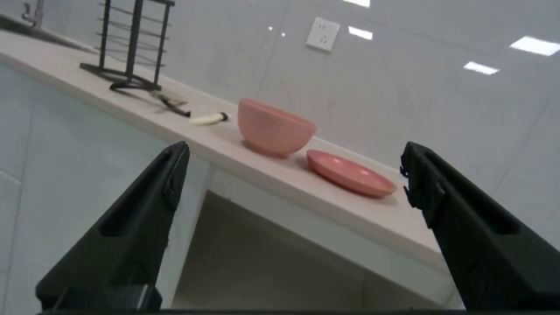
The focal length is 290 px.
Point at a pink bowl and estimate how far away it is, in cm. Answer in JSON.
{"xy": [276, 132], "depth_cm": 44.0}
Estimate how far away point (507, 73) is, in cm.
73.2
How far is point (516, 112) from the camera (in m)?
0.74
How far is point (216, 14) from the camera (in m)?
1.01
